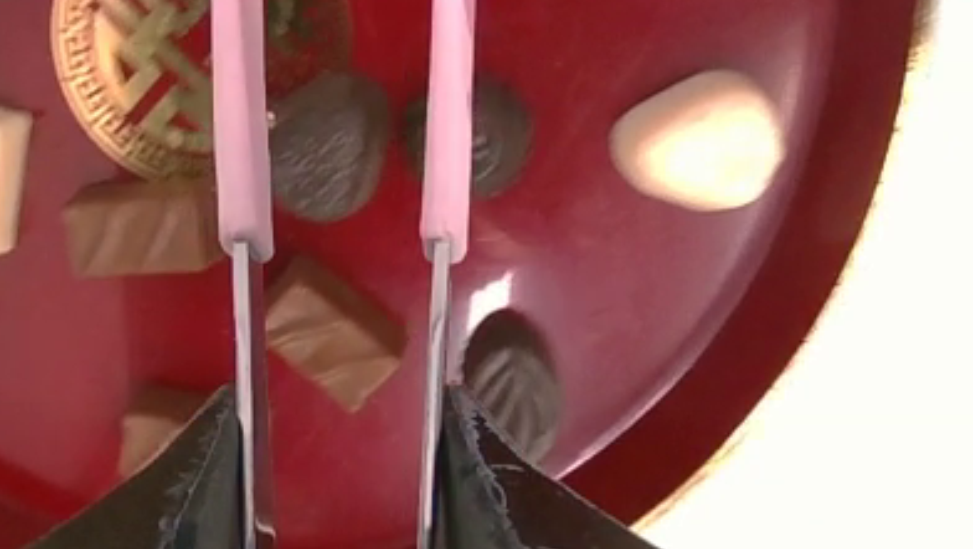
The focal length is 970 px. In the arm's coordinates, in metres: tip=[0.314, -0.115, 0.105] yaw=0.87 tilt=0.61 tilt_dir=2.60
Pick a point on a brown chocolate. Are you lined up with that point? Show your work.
Brown chocolate: at (328, 329)
Going straight down, the gripper lands at: (392, 257)
Error right in the picture ≈ -0.014 m
Error up in the picture ≈ -0.013 m
Picture right, in the arm's axes = (cos(yaw), sin(yaw)) = (cos(0.87), sin(0.87)) = (0.645, 0.764)
Picture up, in the arm's axes = (-sin(yaw), cos(yaw)) = (-0.764, 0.645)
Move = error right · picture right + error up · picture up = -0.014 · (0.645, 0.764) + (-0.013) · (-0.764, 0.645) = (0.001, -0.019) m
Goal = tip + move = (0.314, -0.115) + (0.001, -0.019) = (0.315, -0.134) m
Distance to move = √(0.001² + (-0.019)²) = 0.019 m
Lined up (within 0.02 m)? 0.019 < 0.02, so yes
